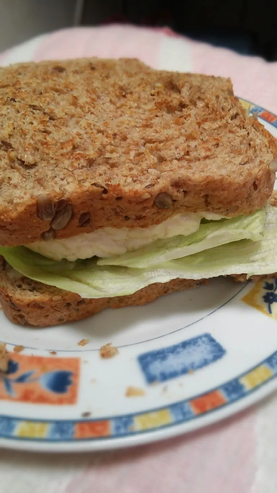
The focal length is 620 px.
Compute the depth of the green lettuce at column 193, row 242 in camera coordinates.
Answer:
Approximately 262 mm.
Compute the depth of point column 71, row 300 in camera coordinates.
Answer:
Approximately 259 mm.
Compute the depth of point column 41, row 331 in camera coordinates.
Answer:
Approximately 263 mm.
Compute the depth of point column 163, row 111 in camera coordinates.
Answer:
Approximately 288 mm.
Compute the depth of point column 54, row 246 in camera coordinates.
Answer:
Approximately 256 mm.
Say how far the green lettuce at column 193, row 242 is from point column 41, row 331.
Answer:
Approximately 75 mm.
